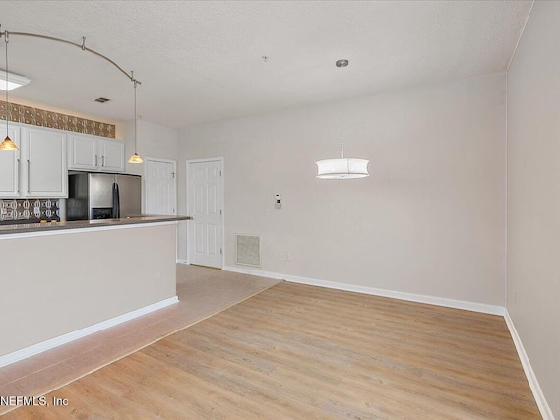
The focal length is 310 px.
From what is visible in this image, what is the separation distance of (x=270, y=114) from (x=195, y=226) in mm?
2642

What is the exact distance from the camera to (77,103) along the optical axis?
459 centimetres

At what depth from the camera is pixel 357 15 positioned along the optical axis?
242 cm

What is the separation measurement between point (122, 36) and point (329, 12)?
179 cm

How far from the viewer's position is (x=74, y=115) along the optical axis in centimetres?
524

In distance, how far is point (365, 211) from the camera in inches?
171

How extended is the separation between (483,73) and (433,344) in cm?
301

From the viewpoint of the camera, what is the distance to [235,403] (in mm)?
2011

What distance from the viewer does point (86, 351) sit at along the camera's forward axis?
8.73 feet

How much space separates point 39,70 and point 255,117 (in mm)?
2938

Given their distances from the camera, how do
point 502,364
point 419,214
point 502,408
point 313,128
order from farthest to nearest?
point 313,128, point 419,214, point 502,364, point 502,408

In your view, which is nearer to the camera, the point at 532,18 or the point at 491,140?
the point at 532,18

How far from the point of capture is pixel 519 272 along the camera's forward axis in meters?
2.79

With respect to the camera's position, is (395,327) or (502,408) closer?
(502,408)

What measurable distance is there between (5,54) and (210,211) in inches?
141

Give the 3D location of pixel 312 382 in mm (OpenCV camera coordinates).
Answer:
(235, 1253, 2257)

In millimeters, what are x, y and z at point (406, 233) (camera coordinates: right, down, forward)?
(1652, 307, 4066)

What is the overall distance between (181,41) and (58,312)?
270 cm

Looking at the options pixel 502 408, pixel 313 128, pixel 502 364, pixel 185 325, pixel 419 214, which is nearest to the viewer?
pixel 502 408

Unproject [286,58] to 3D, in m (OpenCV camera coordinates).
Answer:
(0.07, -1.54, 3.15)

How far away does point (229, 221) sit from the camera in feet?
18.5

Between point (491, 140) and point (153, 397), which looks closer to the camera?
point (153, 397)

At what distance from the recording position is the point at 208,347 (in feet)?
9.02
